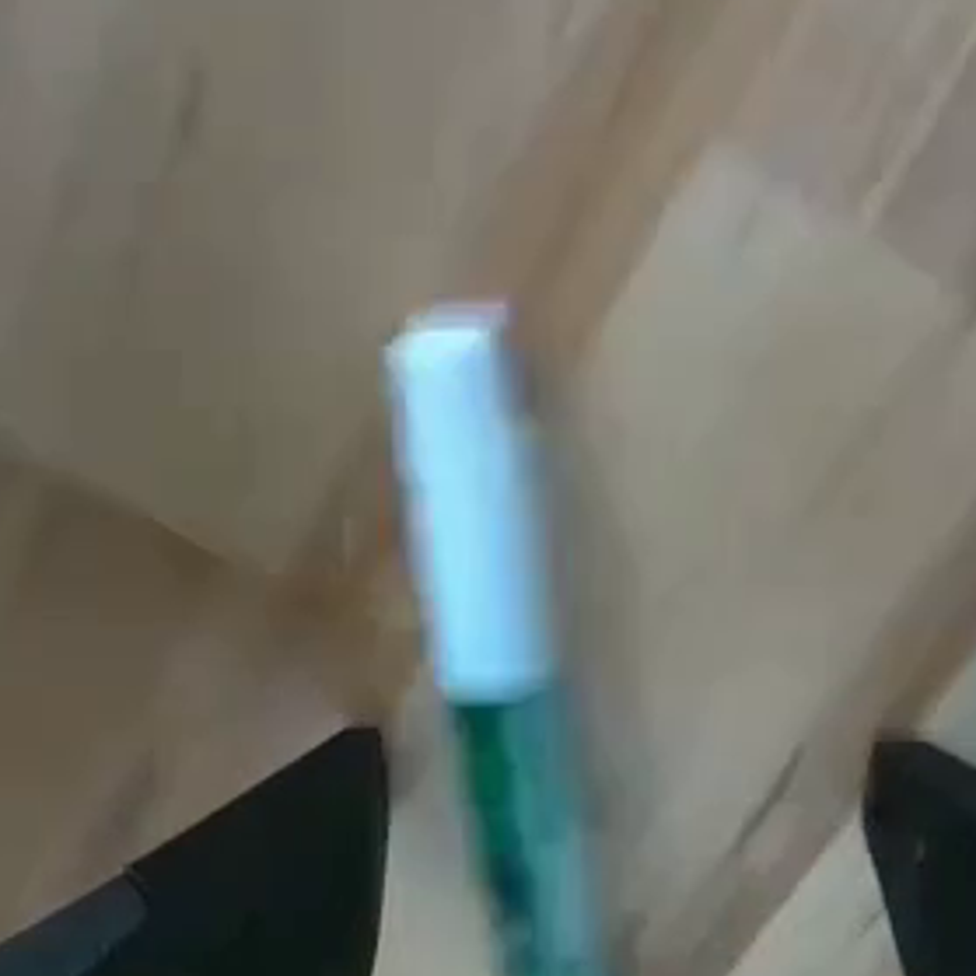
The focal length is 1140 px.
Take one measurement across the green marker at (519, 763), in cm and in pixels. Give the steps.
Actual size: about 1.1 cm
Edge pixels: (460, 772), (578, 755)
Size in the image = sqrt((578 - 460)^2 + (772 - 755)^2) = 119 px
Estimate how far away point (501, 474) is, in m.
0.087
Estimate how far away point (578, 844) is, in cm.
10.3
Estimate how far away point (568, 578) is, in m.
0.095
